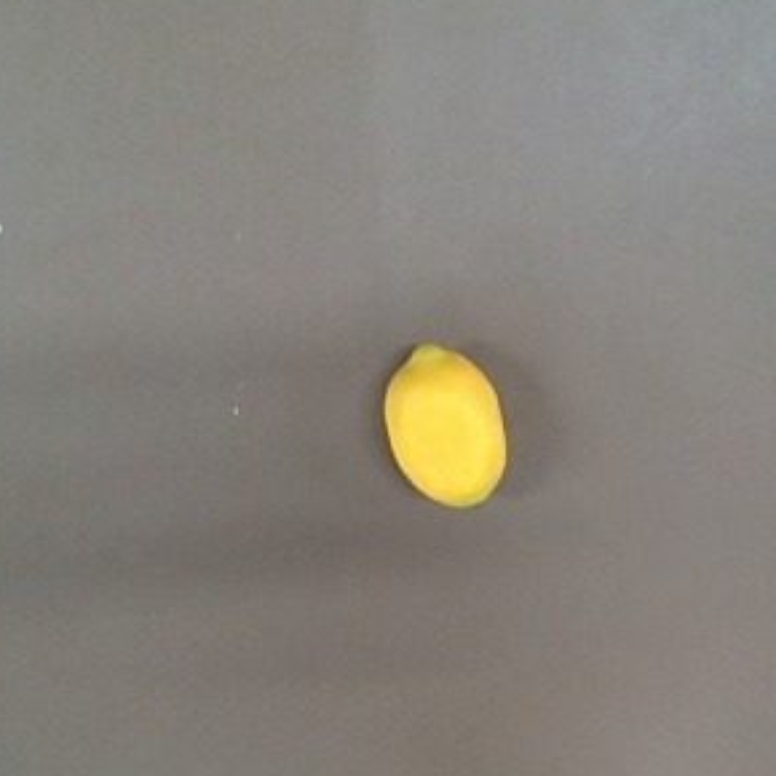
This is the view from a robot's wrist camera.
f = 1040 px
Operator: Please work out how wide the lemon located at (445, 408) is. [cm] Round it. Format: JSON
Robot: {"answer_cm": 6}
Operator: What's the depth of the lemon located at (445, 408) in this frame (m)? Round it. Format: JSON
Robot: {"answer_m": 0.54}
